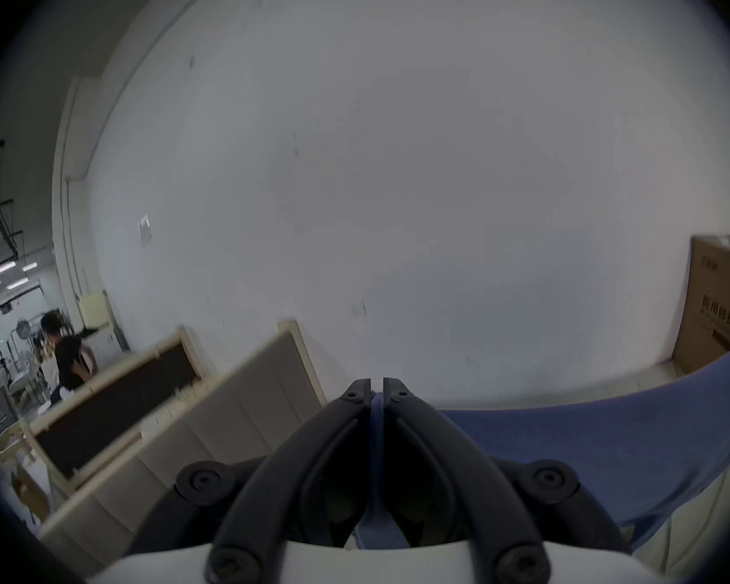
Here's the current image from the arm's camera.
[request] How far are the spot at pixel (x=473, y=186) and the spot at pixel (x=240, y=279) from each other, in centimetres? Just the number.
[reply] 88.5
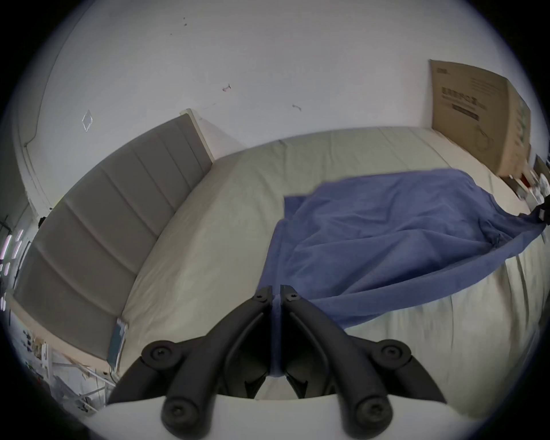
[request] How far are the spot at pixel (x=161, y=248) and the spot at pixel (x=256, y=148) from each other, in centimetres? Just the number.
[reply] 69.4
